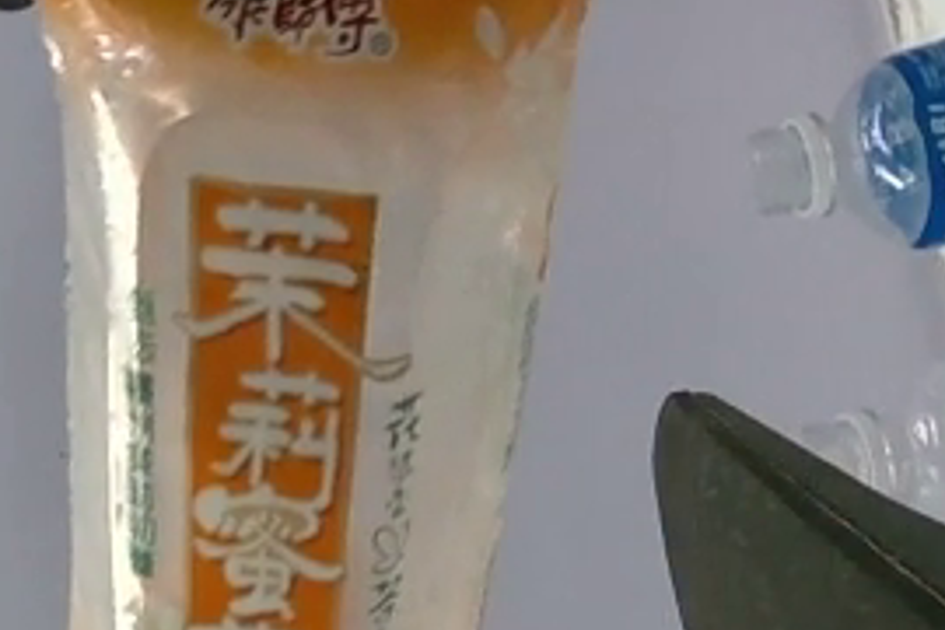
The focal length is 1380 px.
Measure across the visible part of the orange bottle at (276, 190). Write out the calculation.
Actual size ≈ 5.6 cm
Endpoints: (68, 190), (554, 190)
Size in pixels = 554 − 68 = 486 px
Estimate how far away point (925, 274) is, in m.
0.77
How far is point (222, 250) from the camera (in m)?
0.15
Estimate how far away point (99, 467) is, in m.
0.17
